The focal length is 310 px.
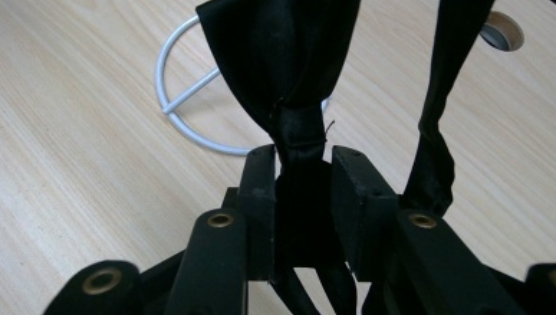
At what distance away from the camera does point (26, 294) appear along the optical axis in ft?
0.597

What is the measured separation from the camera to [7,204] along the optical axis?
0.197 m

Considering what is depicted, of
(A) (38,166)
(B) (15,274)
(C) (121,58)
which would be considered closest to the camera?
(B) (15,274)

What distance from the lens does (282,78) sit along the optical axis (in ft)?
0.301

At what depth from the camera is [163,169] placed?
0.216 meters

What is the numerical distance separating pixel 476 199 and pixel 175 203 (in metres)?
0.224

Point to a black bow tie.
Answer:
[282, 45]

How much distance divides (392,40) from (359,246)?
0.833 ft

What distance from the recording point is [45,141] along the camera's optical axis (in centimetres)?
21.2

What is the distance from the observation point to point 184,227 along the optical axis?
205 mm

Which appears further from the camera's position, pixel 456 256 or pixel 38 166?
pixel 38 166

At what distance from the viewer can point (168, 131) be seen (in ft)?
0.740

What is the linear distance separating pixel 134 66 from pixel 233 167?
0.369 feet

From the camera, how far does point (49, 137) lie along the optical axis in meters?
0.214

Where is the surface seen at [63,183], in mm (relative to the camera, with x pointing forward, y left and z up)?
(205, 142, -17)

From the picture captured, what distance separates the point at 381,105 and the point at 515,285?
21.0cm

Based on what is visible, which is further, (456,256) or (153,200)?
(153,200)

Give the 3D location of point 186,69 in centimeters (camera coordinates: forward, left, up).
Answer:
(24.4, 7.2, 6.9)
